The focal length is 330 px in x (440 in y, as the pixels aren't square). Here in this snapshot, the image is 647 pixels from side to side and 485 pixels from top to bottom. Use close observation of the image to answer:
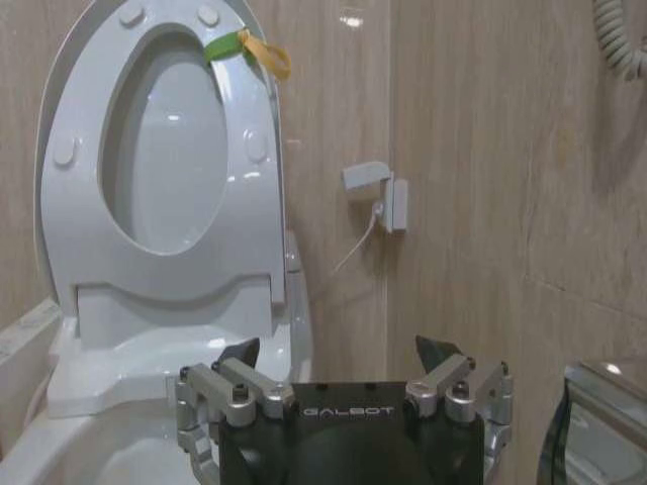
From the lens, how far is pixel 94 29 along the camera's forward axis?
0.55 metres

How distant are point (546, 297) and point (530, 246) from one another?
0.162 feet

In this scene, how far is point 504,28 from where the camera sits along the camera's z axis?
1.395ft

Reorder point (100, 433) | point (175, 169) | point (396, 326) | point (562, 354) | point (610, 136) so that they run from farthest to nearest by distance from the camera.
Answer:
point (396, 326) → point (175, 169) → point (100, 433) → point (562, 354) → point (610, 136)

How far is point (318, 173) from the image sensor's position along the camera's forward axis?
0.90 meters

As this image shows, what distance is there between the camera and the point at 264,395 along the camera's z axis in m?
0.13

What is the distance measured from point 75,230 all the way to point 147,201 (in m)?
0.11

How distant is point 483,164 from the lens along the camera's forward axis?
47.8 centimetres

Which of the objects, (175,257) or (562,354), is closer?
(562,354)

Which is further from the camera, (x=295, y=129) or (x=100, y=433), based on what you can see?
(x=295, y=129)

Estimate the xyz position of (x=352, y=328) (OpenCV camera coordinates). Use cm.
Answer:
(7.7, 16.9, 93.0)

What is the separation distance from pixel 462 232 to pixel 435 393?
17.85 inches

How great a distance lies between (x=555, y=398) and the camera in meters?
0.36

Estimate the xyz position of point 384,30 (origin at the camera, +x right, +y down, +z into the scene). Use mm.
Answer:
(163, -447, 889)

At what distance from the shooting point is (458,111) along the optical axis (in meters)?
0.55

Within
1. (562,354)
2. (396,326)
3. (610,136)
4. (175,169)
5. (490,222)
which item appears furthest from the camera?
(396,326)

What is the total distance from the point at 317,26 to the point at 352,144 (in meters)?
0.25

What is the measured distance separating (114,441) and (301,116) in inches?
26.49

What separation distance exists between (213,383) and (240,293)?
17.40 inches

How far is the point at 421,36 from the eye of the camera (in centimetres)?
68.9

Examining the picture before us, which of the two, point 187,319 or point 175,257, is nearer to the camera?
point 175,257

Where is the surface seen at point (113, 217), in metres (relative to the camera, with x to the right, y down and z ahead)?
(-0.362, -0.041, 0.559)

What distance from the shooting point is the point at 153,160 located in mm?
584
